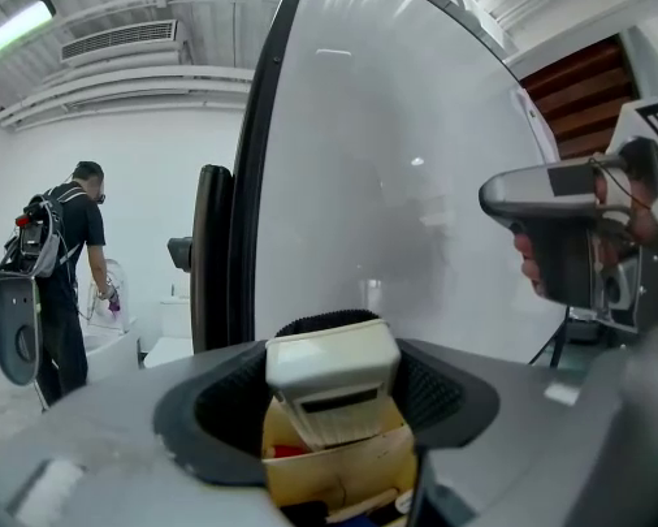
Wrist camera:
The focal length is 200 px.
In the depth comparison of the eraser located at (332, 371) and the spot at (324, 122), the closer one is the eraser located at (332, 371).
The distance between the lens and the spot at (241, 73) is 110 cm.
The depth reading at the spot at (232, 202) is 12 cm.
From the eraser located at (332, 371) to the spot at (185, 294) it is 193 cm.
